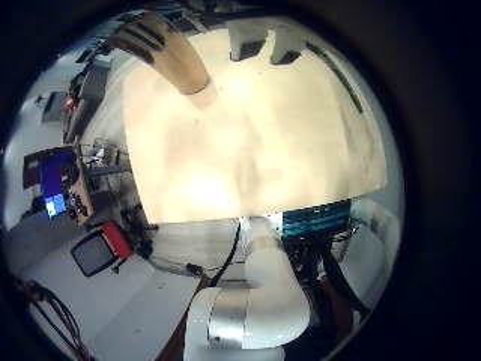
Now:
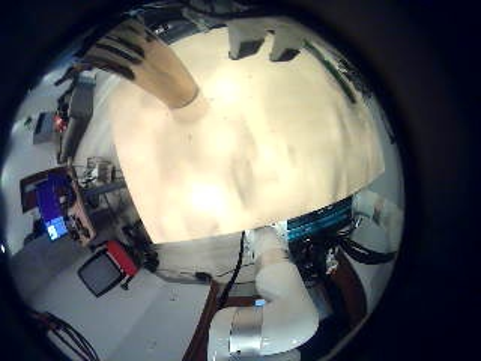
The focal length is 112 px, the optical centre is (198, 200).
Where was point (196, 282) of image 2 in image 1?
[186, 273]
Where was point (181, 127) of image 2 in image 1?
[190, 112]
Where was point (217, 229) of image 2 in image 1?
[213, 215]
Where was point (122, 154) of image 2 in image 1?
[130, 134]
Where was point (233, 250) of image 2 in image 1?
[227, 245]
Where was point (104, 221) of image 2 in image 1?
[103, 203]
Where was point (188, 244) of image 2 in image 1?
[183, 234]
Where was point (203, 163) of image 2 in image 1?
[208, 148]
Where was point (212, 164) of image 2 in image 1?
[216, 150]
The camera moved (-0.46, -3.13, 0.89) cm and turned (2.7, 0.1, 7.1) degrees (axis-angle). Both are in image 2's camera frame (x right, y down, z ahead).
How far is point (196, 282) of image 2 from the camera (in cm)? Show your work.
Same point in image 1: (186, 273)
Lens distortion: too large to triangulate
Estimated depth ≈ 151.0 cm
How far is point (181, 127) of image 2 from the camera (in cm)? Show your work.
Same point in image 1: (190, 112)
Lens distortion: too large to triangulate
Estimated depth ≈ 27.2 cm
